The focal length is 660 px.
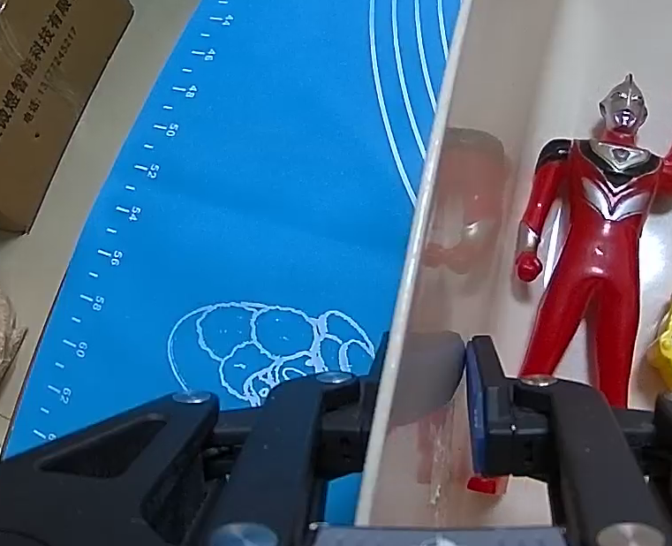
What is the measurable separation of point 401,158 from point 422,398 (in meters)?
0.138

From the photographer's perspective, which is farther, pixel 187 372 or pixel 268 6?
pixel 268 6

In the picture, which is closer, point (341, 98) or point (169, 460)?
point (169, 460)

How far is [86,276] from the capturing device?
25.4 centimetres

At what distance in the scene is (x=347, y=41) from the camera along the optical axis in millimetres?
261

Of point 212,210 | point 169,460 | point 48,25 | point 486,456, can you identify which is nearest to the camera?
point 169,460

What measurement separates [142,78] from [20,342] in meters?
0.401

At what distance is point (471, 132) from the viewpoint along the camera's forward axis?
5.16 inches

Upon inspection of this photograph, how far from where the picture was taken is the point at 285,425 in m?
0.092

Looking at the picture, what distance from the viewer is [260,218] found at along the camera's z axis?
243mm

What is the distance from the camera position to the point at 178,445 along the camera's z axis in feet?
0.261

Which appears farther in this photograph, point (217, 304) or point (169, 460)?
point (217, 304)

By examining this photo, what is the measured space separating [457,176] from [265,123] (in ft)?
0.485

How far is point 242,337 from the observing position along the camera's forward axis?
0.754 ft

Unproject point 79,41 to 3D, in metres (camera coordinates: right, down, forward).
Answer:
(-0.372, -0.311, 0.837)

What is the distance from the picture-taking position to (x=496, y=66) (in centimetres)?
14.6

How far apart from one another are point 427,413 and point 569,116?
0.147m

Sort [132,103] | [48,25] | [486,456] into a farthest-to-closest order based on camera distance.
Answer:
[132,103] > [48,25] > [486,456]

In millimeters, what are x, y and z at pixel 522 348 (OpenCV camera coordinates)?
(57, 24, 197)

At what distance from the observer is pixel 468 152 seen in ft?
0.429

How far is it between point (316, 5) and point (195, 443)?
23.1 centimetres

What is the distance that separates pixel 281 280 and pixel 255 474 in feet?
0.520

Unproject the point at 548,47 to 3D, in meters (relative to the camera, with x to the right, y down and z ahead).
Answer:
(0.076, -0.081, 0.217)
